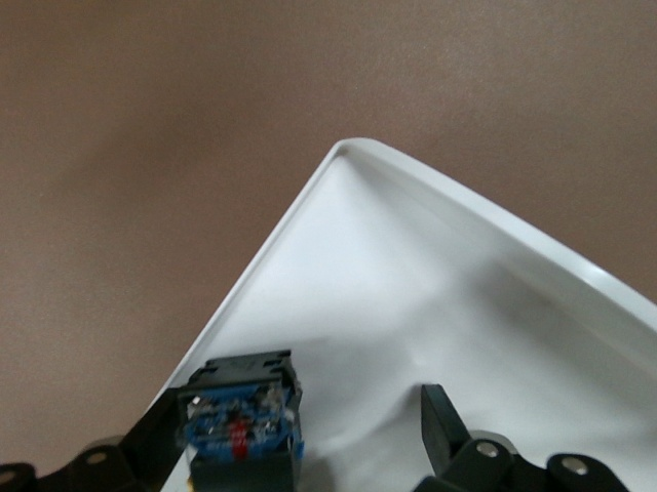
* **nearer of the surface at <388, 115> and the surface at <642, 301>:** the surface at <642, 301>
* **the surface at <195, 216> range from camera:** 22 cm
* **viewer distance to the surface at <564, 149>:** 22 cm
* **camera-to-surface at <193, 101> distance:** 22 cm
* **the surface at <180, 302> depth from viewpoint:** 23 cm
